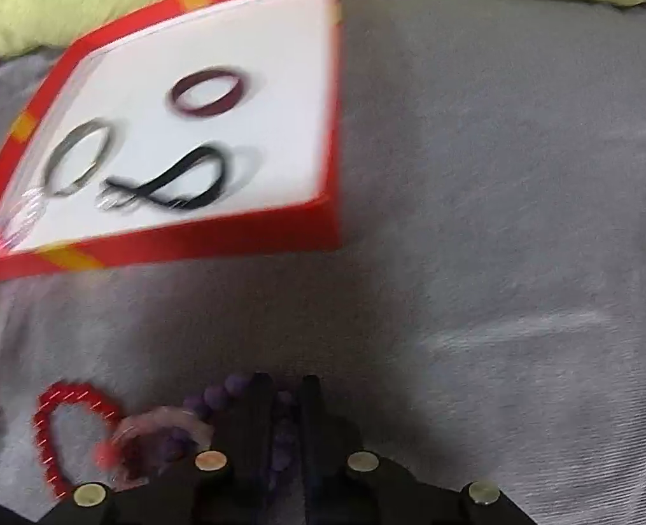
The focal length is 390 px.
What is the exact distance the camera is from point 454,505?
0.223 feet

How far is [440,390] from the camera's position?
0.400 ft

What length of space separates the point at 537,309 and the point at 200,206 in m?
0.15

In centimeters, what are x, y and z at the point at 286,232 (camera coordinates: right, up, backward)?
(-1.3, 1.1, -14.3)

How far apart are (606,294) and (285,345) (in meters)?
0.13

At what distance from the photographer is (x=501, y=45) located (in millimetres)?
212

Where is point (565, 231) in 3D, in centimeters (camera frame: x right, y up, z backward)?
(10.3, 1.4, -14.2)

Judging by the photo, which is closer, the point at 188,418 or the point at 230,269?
the point at 188,418

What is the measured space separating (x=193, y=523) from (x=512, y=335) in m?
0.12

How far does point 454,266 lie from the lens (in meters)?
0.14

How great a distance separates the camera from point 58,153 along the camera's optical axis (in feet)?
0.76

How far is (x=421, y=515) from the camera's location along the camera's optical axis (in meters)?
0.06

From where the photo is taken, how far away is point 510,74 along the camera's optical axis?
19.6cm

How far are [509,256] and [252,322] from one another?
10.4 cm

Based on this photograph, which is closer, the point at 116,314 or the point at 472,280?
the point at 472,280

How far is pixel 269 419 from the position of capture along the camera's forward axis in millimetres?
93

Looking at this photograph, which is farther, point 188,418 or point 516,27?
point 516,27
